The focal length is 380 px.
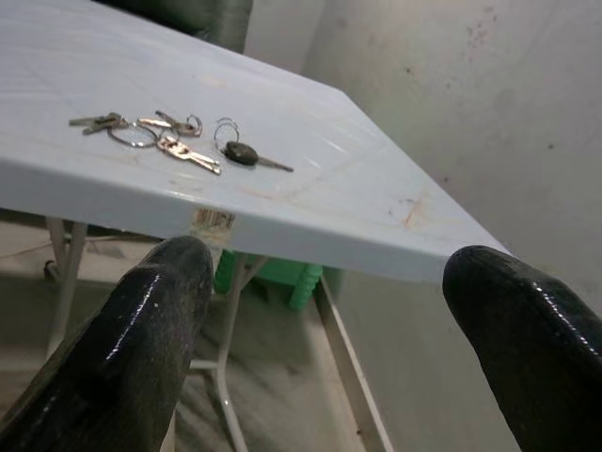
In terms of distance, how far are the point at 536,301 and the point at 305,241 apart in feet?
0.89

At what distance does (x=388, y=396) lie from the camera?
951 millimetres

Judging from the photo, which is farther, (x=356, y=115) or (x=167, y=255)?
(x=356, y=115)

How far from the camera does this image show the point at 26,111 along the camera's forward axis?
1.027 feet

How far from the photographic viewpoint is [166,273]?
76mm

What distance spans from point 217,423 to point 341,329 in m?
0.45

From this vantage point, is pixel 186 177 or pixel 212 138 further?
pixel 212 138

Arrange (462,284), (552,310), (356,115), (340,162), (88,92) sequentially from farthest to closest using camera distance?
(356,115)
(340,162)
(88,92)
(462,284)
(552,310)

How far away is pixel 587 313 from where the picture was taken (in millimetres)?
68

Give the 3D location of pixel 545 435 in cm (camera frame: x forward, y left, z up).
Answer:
(6.8, -4.2, -3.6)

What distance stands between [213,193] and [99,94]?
197 mm

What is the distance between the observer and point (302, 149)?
49.7 cm

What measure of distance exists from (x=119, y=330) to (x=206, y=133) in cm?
38.0

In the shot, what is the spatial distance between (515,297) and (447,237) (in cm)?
37.7

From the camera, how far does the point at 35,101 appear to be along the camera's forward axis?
332 millimetres

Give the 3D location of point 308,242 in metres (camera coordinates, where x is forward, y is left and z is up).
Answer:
(0.339, -0.002, -0.012)

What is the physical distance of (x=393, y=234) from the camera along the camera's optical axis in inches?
15.20

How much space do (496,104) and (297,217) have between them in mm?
695

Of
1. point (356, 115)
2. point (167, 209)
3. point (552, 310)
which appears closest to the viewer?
point (552, 310)

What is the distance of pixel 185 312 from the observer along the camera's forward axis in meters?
0.08

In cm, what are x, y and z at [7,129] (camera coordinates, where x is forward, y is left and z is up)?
(28.0, 21.9, 7.4)

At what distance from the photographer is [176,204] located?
0.953ft

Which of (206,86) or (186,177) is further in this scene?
(206,86)
